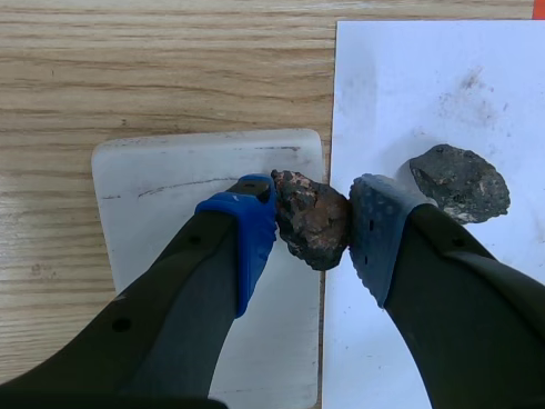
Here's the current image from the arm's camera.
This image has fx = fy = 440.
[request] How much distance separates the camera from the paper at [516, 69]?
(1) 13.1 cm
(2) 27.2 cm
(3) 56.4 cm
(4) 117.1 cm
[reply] 1
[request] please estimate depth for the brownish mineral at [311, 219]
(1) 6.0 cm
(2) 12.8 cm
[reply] 2
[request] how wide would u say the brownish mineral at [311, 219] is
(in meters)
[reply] 0.022 m.
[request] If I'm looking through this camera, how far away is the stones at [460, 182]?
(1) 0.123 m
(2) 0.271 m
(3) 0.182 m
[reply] 1
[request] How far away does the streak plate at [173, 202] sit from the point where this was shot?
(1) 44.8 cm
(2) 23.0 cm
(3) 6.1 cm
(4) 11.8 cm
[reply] 4
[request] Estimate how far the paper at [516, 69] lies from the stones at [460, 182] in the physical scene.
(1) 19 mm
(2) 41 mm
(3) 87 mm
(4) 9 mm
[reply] 2
